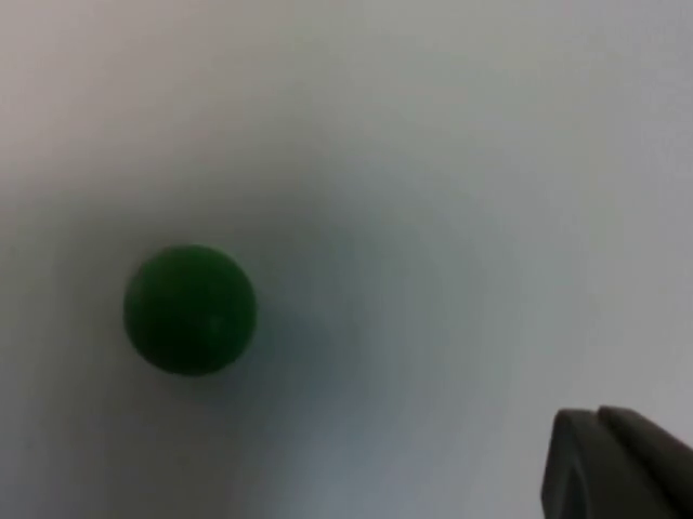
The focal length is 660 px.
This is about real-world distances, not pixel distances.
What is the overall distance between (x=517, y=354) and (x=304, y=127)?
127 mm

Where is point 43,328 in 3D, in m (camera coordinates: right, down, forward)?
(-0.112, 0.019, 0.247)

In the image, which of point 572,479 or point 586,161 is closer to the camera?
point 572,479

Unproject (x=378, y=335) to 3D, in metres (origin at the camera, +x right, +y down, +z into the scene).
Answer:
(0.013, 0.023, 0.263)

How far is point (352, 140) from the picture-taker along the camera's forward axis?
0.271m

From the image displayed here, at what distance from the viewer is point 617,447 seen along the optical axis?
4.04 inches

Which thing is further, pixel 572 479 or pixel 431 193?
pixel 431 193

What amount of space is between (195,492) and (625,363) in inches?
7.08

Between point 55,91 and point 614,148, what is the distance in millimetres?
229

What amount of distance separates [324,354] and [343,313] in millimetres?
18

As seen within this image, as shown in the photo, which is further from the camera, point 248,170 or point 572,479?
point 248,170

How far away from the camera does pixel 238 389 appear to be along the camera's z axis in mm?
254

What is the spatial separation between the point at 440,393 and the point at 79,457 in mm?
138

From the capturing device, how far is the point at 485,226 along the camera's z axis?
0.274 metres

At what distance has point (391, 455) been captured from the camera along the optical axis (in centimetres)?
25.9

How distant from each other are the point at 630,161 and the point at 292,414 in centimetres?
17.9

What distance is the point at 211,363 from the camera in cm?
22.3

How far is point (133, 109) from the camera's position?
260mm

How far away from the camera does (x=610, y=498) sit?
89mm

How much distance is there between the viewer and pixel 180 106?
262 mm

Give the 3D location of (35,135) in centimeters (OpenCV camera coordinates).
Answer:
(-11.8, -5.4, 25.4)
